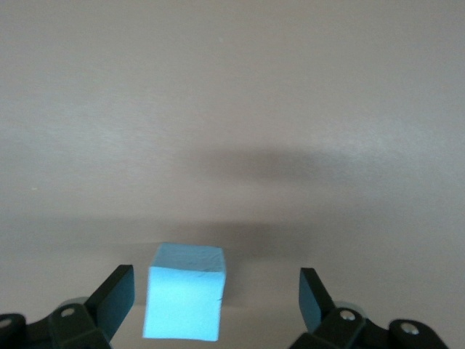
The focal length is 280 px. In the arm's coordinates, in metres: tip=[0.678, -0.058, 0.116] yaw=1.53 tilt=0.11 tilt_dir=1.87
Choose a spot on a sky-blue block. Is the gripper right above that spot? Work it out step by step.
Sky-blue block: at (186, 273)
Spot straight below the gripper: (212, 235)
Gap right in the image ≈ -0.021 m
Gap up in the image ≈ -0.013 m
Image right, in the arm's axes = (cos(yaw), sin(yaw)) = (cos(1.53), sin(1.53)) = (0.041, 0.999)
Image up, in the arm's axes = (-sin(yaw), cos(yaw)) = (-0.999, 0.041)
Move = gap right × image right + gap up × image up = -0.021 × (0.041, 0.999) + (-0.013) × (-0.999, 0.041) = (0.012, -0.022) m
New position = tip + move = (0.678, -0.058) + (0.012, -0.022) = (0.690, -0.080) m
Length of the move = √(0.012² + (-0.022)²) = 0.025 m
Lined up (within 0.02 m)? 0.025 ≥ 0.02, so no
